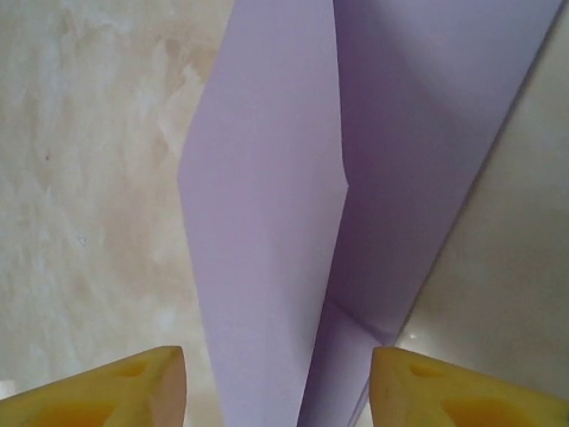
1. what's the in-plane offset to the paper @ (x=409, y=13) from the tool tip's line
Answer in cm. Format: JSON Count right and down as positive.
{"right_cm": 3.3, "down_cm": -6.3}
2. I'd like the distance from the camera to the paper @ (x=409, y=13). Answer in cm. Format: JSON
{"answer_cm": 11.5}
